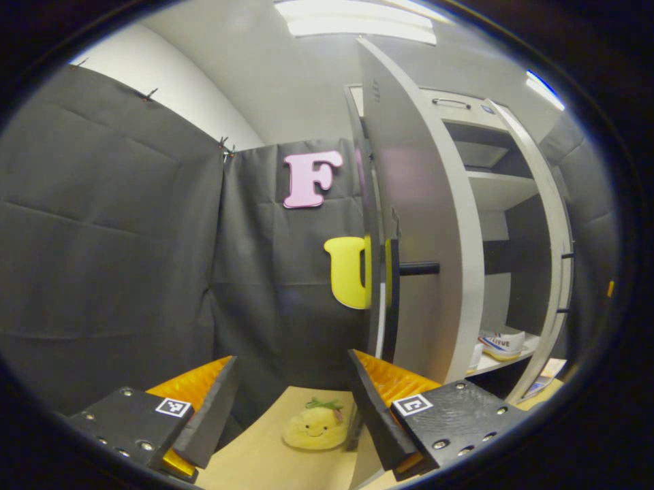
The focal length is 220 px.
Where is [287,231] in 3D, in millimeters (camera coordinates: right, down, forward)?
(-40, -16, 220)

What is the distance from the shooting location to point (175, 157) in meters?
0.166

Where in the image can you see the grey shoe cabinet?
(490, 190)

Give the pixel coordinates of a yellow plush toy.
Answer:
[315, 425]

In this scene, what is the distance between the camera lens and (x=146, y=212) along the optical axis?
13.7 cm

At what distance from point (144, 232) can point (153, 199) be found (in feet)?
0.118

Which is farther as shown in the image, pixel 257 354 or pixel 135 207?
pixel 257 354

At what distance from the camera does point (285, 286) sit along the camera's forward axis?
20.7cm

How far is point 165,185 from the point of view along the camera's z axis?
157mm

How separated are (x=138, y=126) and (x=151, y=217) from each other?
10.4cm

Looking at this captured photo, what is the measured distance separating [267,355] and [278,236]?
0.469ft

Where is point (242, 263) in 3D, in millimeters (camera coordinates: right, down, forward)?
(-86, 21, 211)

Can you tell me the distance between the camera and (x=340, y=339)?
0.634 feet

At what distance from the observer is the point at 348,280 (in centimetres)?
20.2

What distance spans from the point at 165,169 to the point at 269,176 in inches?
4.64

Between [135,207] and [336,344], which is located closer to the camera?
[135,207]

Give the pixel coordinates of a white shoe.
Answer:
(502, 341)

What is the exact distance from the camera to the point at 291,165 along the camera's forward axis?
0.770ft

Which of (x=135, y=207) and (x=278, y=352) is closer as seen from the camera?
(x=135, y=207)

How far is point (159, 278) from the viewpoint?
145 mm
